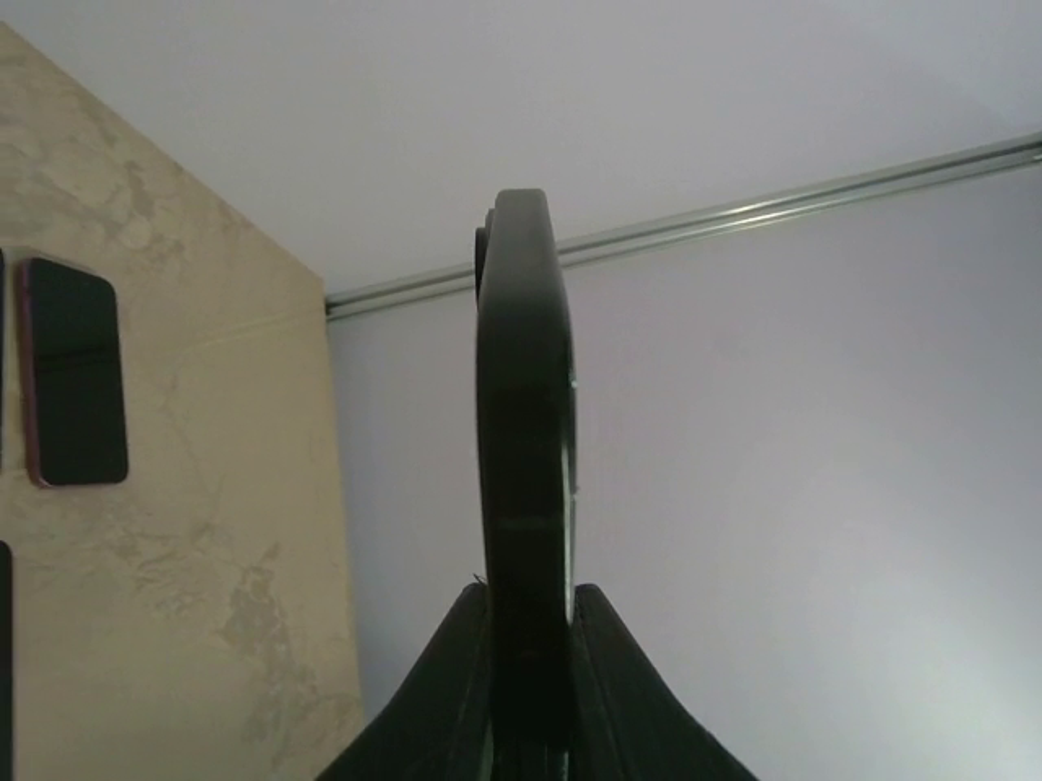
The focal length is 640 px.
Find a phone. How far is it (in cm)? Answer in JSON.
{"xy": [67, 305], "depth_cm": 41.2}
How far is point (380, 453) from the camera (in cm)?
85.3
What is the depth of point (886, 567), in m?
0.73
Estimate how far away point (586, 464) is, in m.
0.81
